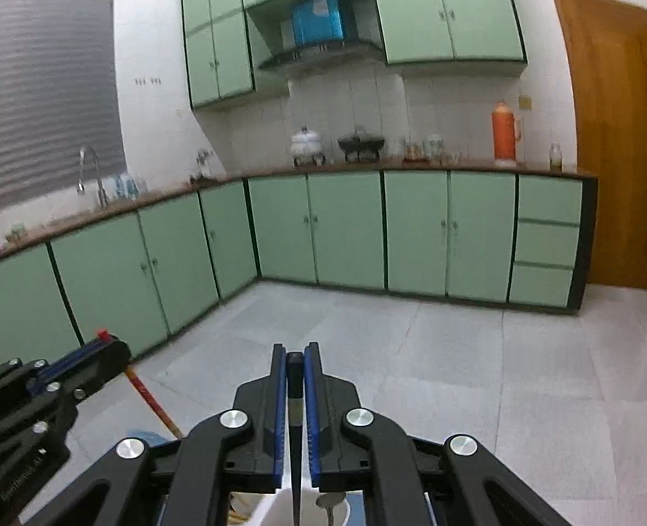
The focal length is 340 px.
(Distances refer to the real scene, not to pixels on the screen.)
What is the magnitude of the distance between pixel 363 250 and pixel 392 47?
1209 mm

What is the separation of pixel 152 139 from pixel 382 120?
5.333 feet

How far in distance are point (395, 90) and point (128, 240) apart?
191.0 cm

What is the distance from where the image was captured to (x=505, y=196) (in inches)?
59.42

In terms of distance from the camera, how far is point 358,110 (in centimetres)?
221.9

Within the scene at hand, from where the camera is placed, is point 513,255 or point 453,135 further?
point 453,135

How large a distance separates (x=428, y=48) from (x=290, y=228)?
1400 millimetres

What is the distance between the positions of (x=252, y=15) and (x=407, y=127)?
138.0 cm

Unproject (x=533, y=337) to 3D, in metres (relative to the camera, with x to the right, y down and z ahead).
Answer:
(1.075, 0.366, 1.434)

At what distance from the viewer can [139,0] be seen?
1.634 m

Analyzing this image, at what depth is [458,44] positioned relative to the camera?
1.395 metres

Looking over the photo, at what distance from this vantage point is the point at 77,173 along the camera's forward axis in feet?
5.104

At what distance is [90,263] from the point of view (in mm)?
1244

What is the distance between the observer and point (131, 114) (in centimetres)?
184.6

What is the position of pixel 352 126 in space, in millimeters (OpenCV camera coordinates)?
(224, -981, 2282)

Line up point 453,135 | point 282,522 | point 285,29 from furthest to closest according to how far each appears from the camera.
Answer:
1. point 285,29
2. point 453,135
3. point 282,522

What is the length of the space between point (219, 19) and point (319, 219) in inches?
66.20

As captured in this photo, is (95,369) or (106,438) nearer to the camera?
(95,369)

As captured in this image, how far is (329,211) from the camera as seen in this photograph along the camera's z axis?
200.6 cm

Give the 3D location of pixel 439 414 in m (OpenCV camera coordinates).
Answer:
(0.433, 0.550, 1.091)

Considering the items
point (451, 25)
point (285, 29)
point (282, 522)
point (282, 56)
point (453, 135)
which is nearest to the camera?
point (282, 522)

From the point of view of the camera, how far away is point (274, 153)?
264.1 cm

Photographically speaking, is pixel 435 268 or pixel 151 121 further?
pixel 151 121
